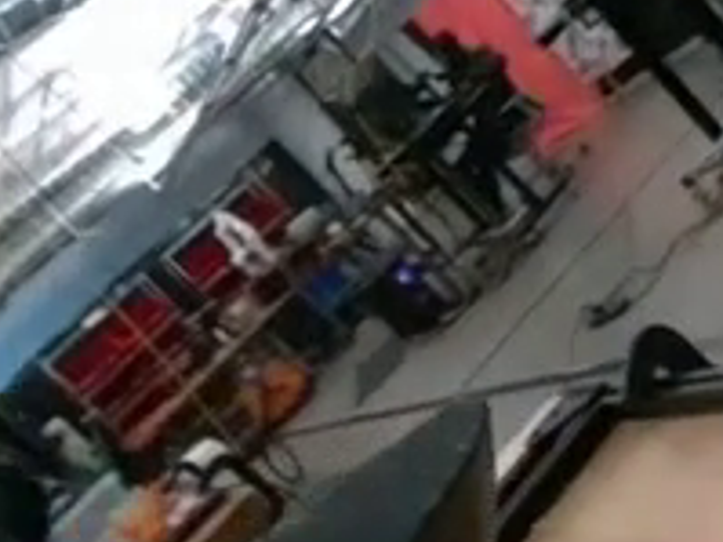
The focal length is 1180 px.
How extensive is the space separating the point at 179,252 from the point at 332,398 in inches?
33.57

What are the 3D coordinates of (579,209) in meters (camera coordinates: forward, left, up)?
(5.007, -0.939, 0.265)

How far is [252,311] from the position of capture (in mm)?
5015

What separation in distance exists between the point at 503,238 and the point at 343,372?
87.3 cm

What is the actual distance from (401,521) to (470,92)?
4984 mm

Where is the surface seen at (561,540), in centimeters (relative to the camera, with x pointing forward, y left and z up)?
(75.5, -12.9, -17.3)

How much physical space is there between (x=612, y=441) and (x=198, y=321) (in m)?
4.243

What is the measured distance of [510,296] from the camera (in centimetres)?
505.8

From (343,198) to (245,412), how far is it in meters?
0.959

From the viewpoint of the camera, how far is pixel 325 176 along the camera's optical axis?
5.051 meters

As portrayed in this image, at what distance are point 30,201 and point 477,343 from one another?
72.83 inches

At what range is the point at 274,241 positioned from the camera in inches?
198.57

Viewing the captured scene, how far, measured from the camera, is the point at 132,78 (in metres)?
4.953

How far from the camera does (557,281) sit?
4954 mm

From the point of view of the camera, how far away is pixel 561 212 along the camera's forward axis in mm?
5006

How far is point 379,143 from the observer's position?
502.6 cm

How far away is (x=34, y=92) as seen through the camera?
4.940 meters

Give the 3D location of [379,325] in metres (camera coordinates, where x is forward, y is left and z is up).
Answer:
(5.104, -0.097, -0.230)
